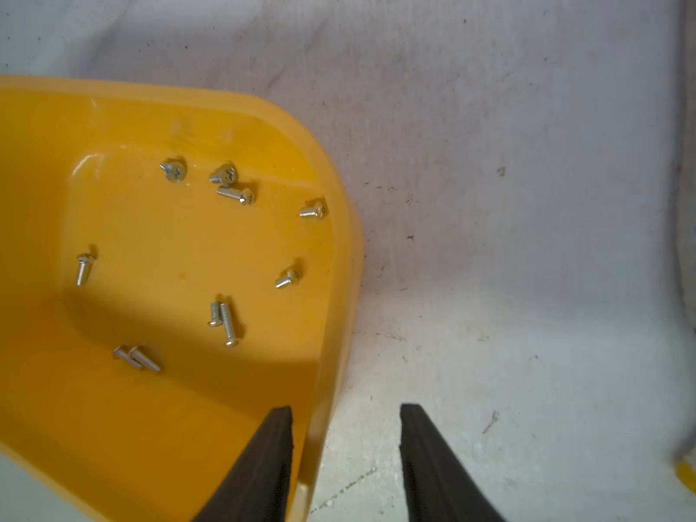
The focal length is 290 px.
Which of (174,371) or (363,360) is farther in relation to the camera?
(174,371)

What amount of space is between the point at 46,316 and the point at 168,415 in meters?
0.124

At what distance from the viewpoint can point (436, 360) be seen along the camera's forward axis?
0.145 m

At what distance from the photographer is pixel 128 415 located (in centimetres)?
16.1

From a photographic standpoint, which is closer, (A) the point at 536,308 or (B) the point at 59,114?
(A) the point at 536,308

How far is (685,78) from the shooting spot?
11.1cm

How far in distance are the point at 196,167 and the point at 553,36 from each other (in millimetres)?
189

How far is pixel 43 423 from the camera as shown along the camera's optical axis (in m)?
0.147

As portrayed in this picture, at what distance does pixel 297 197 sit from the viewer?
0.159 m

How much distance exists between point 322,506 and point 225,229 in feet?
0.517

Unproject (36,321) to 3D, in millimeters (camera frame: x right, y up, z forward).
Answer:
(-213, -38, 196)

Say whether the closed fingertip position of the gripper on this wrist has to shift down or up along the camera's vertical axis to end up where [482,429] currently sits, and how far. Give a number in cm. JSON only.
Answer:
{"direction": "down", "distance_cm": 2.4}

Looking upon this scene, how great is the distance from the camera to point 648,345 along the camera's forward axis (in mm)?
120

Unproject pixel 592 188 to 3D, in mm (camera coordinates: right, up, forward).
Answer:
(102, 28, 123)

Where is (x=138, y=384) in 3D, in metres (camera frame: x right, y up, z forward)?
(-0.131, -0.072, 0.181)

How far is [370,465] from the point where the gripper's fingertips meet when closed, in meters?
0.082

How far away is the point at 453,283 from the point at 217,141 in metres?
0.132

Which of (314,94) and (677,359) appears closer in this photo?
(677,359)

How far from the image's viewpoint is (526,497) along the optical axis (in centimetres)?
13.6

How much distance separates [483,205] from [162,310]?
196mm

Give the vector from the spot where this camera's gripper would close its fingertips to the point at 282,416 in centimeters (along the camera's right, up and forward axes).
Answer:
(-1.8, 0.6, -0.8)

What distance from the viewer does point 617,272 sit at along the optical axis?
12.2 centimetres

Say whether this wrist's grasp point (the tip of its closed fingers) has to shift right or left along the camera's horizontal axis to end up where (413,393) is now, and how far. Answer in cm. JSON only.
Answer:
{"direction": "right", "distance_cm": 3.4}

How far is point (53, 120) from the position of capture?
159 mm

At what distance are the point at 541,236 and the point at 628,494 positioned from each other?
4.14 inches
